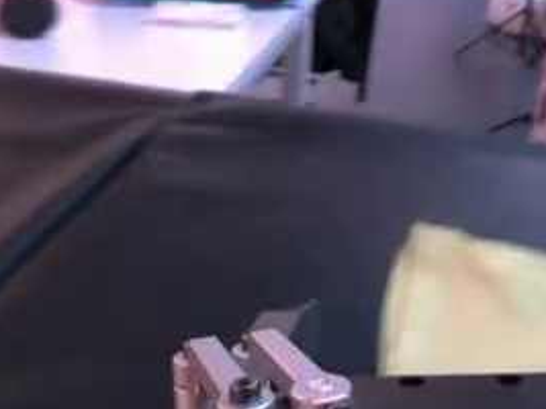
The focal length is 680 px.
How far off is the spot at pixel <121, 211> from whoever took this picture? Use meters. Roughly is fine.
It's roughly 0.51 meters from the lens.
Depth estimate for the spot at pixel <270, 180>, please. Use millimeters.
The camera is 549 millimeters from the spot at pixel <270, 180>.
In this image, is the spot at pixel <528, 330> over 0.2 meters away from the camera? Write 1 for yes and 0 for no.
1
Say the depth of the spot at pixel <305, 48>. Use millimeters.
About 1194 millimeters.
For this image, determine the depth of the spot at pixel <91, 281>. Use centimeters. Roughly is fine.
Close to 44 centimeters.
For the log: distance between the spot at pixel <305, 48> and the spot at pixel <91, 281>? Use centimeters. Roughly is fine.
83 centimeters
